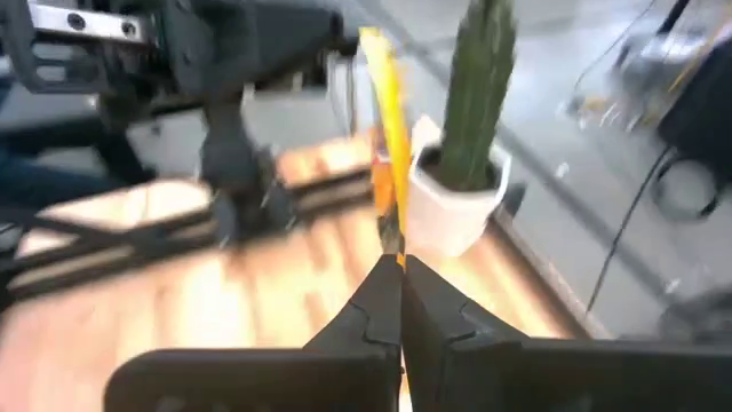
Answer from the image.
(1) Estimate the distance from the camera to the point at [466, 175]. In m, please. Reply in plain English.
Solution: Depth: 0.49 m.
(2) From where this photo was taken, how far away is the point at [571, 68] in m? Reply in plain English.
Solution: Estimated at 2.69 m.
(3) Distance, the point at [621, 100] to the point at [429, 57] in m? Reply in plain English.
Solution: My estimate is 1.33 m.
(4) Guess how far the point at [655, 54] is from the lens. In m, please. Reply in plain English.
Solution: 2.50 m or so.
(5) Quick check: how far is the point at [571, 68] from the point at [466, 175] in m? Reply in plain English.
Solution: It comes to 2.78 m.
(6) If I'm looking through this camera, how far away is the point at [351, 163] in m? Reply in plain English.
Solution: 0.72 m or so.
